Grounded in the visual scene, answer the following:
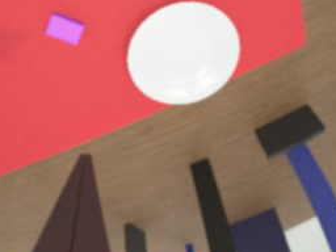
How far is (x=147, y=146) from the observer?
1.575 m

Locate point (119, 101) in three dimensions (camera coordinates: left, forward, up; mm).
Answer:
(78, 401, 40)

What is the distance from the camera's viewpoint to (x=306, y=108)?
5.130 ft

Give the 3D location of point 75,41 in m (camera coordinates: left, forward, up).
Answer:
(0.120, 0.297, 0.111)

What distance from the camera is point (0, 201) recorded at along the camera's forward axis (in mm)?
1853

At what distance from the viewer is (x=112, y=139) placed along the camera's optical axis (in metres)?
1.481

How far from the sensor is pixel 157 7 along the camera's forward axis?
0.991 feet

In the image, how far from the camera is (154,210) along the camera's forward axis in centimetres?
223.3

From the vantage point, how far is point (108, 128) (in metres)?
0.437

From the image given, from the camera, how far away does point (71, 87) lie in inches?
14.31

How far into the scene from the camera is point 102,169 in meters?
1.679
